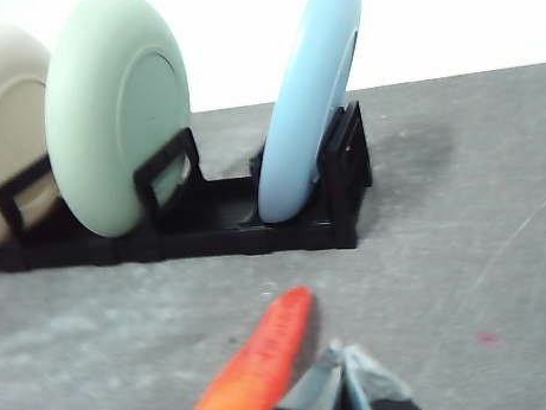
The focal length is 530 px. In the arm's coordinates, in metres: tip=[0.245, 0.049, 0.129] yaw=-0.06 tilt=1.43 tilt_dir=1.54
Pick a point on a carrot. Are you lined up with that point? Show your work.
Carrot: pixel (252, 371)
Spot straight below the gripper: below the image
Offset right in the image ~ -0.061 m
Offset up in the image ~ 0.105 m
Image right, in the arm's axes = (cos(yaw), sin(yaw)) = (cos(-0.06), sin(-0.06)) = (0.998, -0.060)
Image up, in the arm's axes = (-sin(yaw), cos(yaw)) = (0.060, 0.998)
Move = offset right * image right + offset up * image up = -0.061 * (0.998, -0.060) + 0.105 * (0.060, 0.998) = (-0.055, 0.108) m
Target = tip + move = (0.245, 0.049) + (-0.055, 0.108) = (0.190, 0.157) m
Length of the move = sqrt((-0.055)**2 + 0.108**2) = 0.121 m
Lined up (within 0.02 m)? 0.121 >= 0.02, so no
